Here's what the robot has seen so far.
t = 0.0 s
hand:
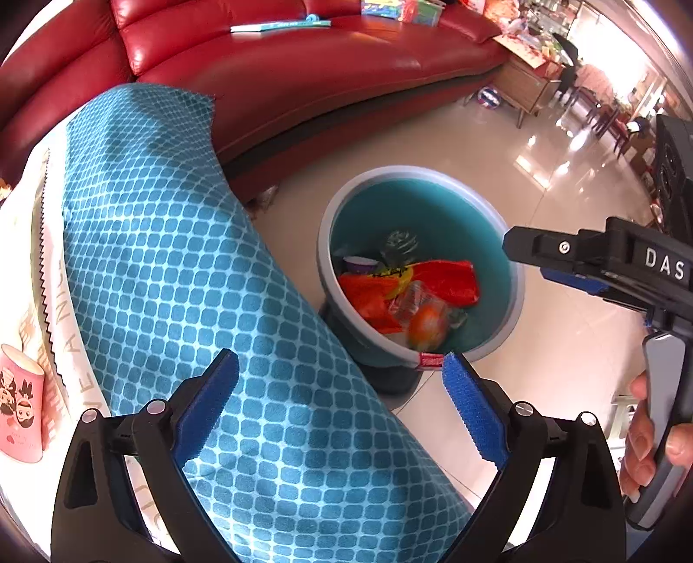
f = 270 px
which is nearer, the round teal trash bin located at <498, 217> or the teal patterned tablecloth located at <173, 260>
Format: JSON {"answer": "teal patterned tablecloth"}
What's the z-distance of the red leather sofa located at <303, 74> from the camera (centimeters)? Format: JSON {"answer_cm": 44.4}
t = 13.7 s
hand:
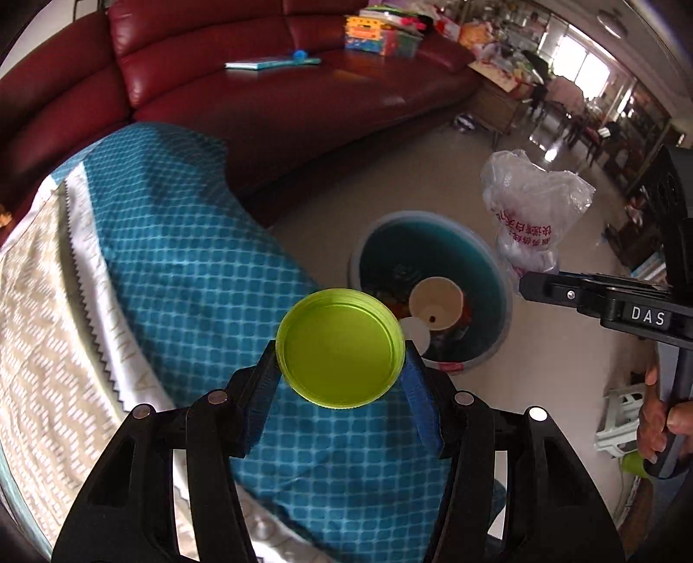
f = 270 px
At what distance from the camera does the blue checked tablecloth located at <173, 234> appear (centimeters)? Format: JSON {"answer_cm": 20.7}
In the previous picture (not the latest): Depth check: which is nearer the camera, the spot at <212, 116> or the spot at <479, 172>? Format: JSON {"answer": "spot at <212, 116>"}
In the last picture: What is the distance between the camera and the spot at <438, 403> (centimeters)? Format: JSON {"answer_cm": 7.8}
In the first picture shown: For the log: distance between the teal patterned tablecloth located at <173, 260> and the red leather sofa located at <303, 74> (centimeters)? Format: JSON {"answer_cm": 52.5}
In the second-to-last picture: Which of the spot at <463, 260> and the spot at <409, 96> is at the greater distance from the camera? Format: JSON {"answer": "spot at <409, 96>"}
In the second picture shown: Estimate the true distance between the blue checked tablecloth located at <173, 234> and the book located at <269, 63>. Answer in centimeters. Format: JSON {"answer_cm": 77.7}
